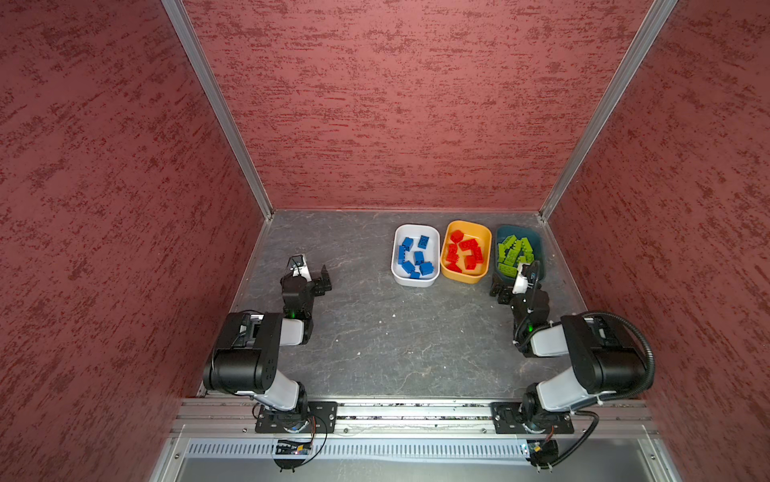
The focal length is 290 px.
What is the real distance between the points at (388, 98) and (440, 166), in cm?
32.0
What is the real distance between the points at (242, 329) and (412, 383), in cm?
49.5
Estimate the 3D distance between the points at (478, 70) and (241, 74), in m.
0.69
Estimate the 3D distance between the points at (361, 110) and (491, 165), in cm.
51.3
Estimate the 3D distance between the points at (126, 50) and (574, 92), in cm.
115.0
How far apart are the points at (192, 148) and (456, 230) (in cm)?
89.6
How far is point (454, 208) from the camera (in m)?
1.27
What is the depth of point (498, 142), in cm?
101.4
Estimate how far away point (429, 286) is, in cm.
99.8
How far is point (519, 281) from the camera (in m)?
0.82
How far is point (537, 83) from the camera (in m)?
0.87
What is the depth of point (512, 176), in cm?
113.6
